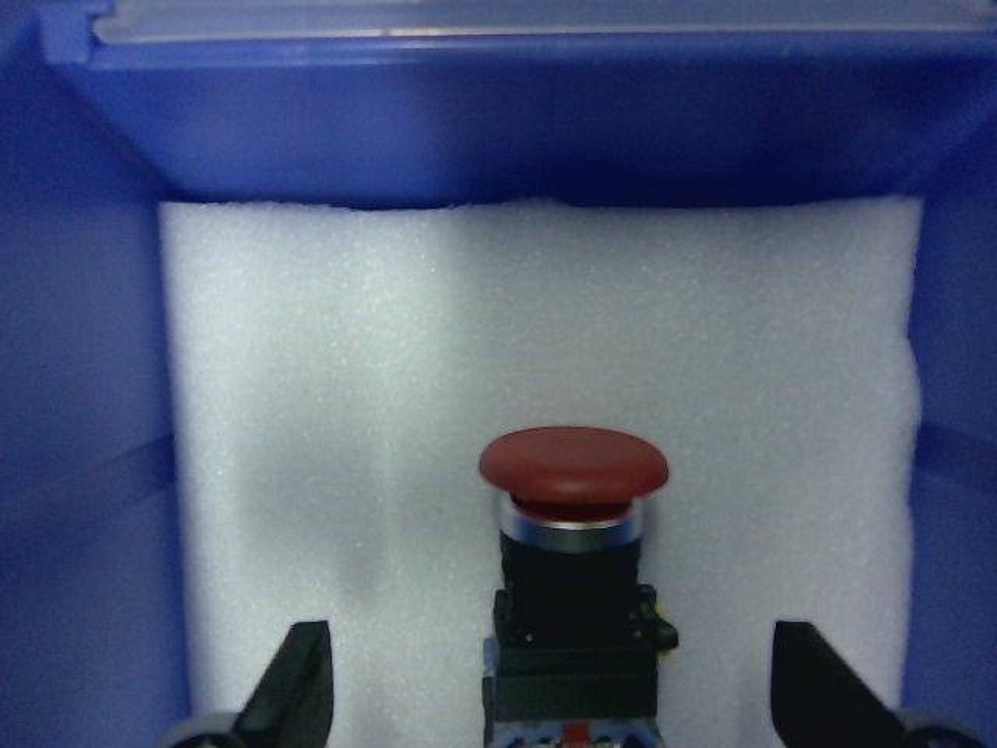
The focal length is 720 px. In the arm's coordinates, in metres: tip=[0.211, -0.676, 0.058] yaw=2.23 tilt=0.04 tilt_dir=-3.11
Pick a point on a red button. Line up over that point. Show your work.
Red button: at (575, 594)
Where the gripper would land: (558, 636)
Error right in the picture: about 0.002 m
Error up in the picture: about 0.016 m
Picture right, in the arm's axes = (cos(yaw), sin(yaw)) = (cos(2.23), sin(2.23)) = (-0.612, 0.790)
Picture up, in the arm's axes = (-sin(yaw), cos(yaw)) = (-0.790, -0.612)
Move = error right * picture right + error up * picture up = 0.002 * (-0.612, 0.790) + 0.016 * (-0.790, -0.612) = (-0.014, -0.008) m
New position = tip + move = (0.211, -0.676) + (-0.014, -0.008) = (0.197, -0.684) m
Distance to move = sqrt((-0.014)^2 + (-0.008)^2) = 0.016 m
Lined up to begin with (within 0.02 m)? 0.016 < 0.02, so yes
